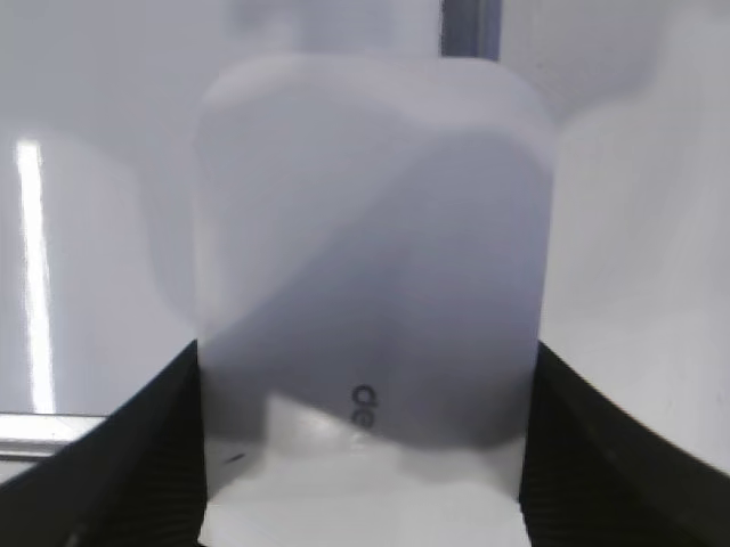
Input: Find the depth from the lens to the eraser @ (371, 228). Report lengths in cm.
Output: 9.6 centimetres
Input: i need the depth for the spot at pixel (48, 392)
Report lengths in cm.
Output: 22.1 centimetres
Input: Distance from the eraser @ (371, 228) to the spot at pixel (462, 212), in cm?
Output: 1.6 centimetres
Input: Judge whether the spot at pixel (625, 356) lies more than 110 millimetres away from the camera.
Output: yes
